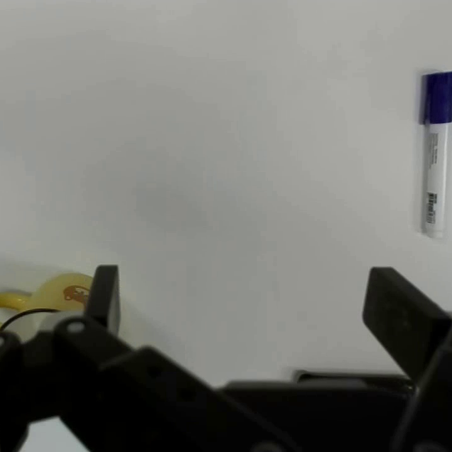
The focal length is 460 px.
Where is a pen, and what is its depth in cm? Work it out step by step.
Location: (437, 157)
Opposite edges: (431, 236), (441, 72)
Size in the image = √((441 - 431)² + (236 - 72)²) = 164 px
True size ≈ 13.0 cm
Depth = focal length × true size / size in the image = 460 × 13.0 / 164 = 36.5 cm
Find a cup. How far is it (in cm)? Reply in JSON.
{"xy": [52, 293], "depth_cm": 38.6}
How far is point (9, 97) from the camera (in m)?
0.383
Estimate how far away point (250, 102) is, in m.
0.371
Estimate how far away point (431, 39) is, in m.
0.348
